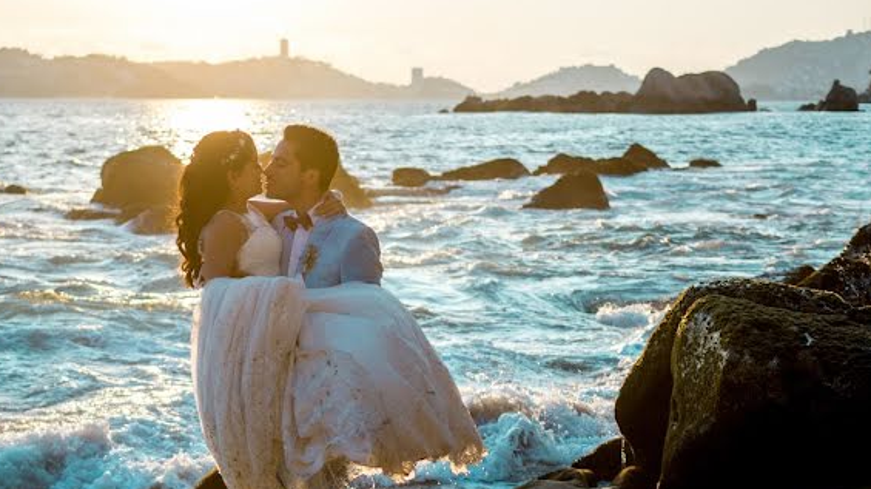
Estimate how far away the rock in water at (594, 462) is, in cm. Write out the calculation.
Endpoints: (575, 468), (621, 438)
Real size ≈ 36.2 cm
Size in pixels = sqrt((621 - 575)^2 + (468 - 438)^2) = 55 px
Focal length ≈ 1380 px
Distance = focal length * real size / size in pixels = 1380 * 36.2 / 55 = 908.3 cm
